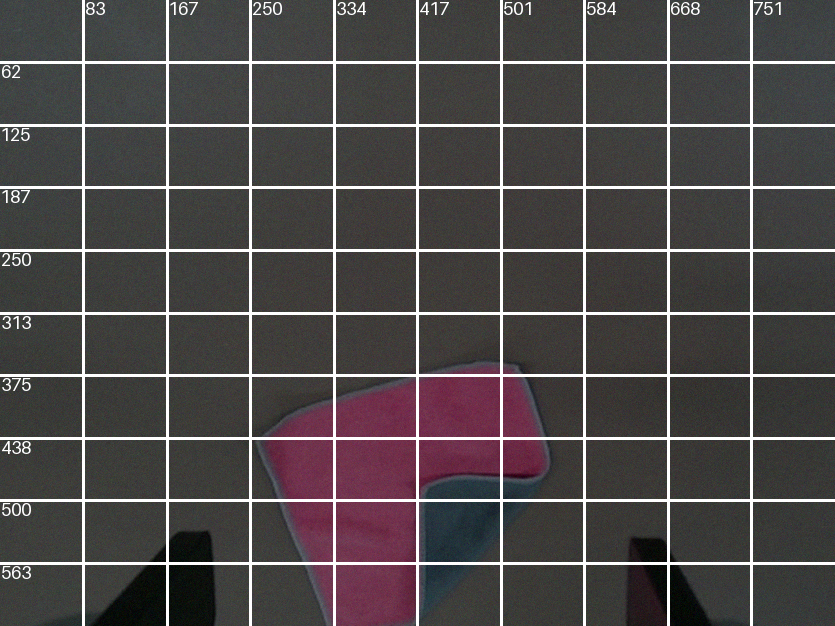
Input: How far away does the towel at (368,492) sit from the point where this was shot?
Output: 24.6 inches
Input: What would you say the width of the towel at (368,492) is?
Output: 9.6 inches
